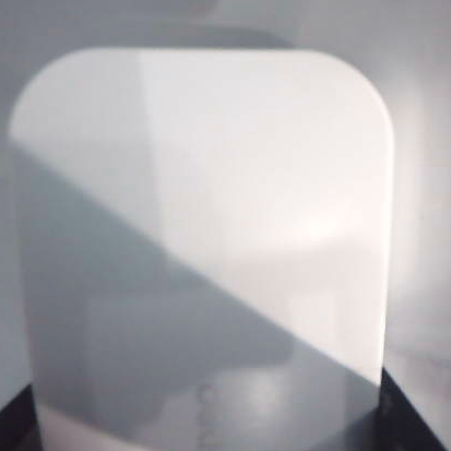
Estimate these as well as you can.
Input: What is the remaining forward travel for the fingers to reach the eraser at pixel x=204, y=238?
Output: 0.007 metres
